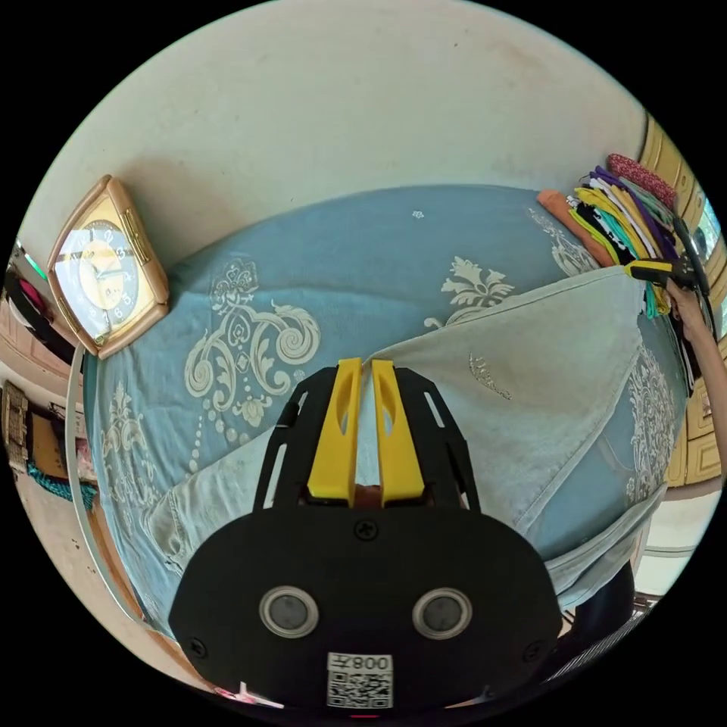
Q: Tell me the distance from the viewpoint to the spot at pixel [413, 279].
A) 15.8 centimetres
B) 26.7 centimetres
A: B
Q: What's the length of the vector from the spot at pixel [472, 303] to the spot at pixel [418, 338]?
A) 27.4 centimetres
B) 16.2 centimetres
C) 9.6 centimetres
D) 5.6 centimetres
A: C
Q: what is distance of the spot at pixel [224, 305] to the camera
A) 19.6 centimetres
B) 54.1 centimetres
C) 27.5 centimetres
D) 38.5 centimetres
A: C
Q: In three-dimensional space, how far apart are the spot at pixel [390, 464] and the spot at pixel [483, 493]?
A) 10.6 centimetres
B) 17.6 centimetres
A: B
